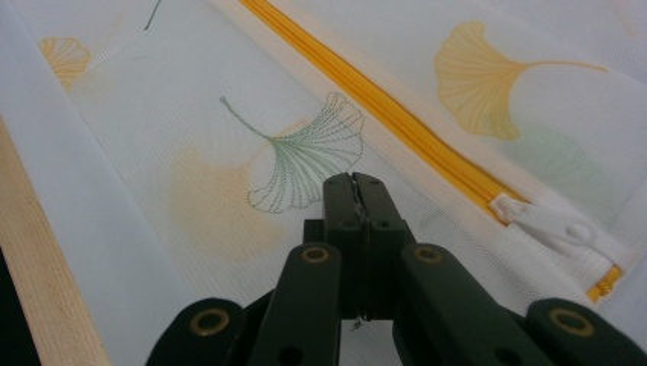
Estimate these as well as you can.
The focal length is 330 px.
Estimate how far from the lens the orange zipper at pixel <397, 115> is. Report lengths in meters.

About 0.125 m.

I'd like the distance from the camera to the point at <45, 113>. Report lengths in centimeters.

Estimated at 15.1 cm.

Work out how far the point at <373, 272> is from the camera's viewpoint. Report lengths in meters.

Around 0.074 m.

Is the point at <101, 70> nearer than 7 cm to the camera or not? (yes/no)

no

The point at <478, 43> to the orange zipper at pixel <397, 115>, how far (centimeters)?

I get 4.8 cm.

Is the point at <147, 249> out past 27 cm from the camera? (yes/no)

no

